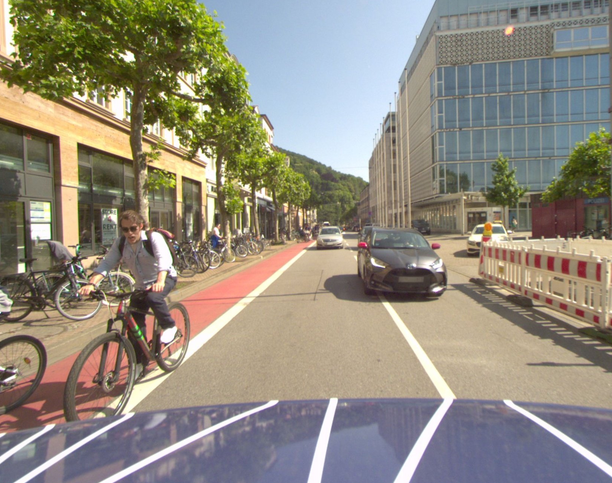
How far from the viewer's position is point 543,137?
1536 inches

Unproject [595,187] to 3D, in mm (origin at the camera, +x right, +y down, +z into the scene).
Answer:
(15486, -2882, 16709)

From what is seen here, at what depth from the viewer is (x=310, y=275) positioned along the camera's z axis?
1158 centimetres

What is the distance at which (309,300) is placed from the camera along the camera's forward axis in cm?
778

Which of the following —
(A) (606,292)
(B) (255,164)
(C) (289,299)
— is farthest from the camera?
(B) (255,164)

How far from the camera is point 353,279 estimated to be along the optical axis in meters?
10.4

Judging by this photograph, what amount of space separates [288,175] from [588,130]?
3882 cm

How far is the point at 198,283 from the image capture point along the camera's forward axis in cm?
1039

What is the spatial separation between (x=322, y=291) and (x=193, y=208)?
16.6 m

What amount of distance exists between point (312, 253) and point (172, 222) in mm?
8261

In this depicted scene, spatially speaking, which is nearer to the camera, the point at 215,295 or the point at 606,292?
the point at 606,292

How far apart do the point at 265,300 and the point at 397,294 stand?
3155 mm

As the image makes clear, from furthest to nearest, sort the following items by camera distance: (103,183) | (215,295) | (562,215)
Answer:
(103,183) → (562,215) → (215,295)

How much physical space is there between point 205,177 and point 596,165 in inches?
896

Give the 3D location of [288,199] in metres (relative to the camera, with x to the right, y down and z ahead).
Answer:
(-1.59, -4.23, 34.05)

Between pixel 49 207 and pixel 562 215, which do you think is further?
pixel 562 215

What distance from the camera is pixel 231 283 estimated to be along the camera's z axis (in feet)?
35.7

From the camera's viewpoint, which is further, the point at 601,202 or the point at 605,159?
the point at 601,202

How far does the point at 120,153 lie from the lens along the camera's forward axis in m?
15.1

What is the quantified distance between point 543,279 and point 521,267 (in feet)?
2.55

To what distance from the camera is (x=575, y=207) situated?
20058mm

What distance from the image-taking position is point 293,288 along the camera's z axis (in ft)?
30.8

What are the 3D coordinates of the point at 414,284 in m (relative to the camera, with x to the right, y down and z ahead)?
(2.38, 0.93, 7.22)
